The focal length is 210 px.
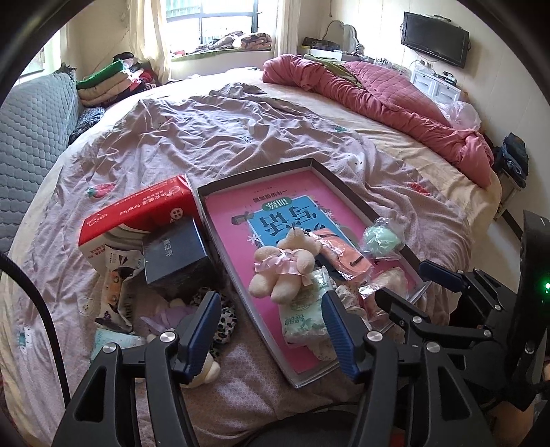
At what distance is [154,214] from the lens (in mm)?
224

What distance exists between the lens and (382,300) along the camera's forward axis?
152 mm

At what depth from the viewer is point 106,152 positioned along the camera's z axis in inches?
17.10

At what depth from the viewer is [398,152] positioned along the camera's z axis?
1.605 feet

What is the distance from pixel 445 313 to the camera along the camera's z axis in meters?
0.26

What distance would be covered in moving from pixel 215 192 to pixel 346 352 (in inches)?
12.13

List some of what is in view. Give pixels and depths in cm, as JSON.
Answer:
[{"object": "dark blue box", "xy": [175, 251], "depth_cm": 20.9}, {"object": "orange pouch", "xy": [340, 254], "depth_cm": 23.9}, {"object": "red quilt", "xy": [395, 100], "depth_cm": 59.5}, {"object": "pink dress", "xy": [285, 265], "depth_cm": 19.9}, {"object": "bagged green ball", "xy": [382, 239], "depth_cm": 24.8}, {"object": "green tissue pack", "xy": [303, 316], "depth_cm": 18.0}]

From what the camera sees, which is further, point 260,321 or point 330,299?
point 260,321

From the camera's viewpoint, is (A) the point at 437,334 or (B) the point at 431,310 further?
(B) the point at 431,310

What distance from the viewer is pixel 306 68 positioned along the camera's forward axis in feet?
2.53

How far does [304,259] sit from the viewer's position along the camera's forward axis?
0.20m

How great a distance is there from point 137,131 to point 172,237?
51.6cm

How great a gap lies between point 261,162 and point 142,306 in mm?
327

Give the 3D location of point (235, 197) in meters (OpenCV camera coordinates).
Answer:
(-0.059, -0.069, 0.331)

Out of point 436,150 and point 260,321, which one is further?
point 436,150

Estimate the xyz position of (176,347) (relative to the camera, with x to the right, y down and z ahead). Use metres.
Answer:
(-0.040, 0.045, 0.074)

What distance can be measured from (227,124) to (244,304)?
543 mm

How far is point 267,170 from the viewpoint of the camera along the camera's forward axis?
0.35m
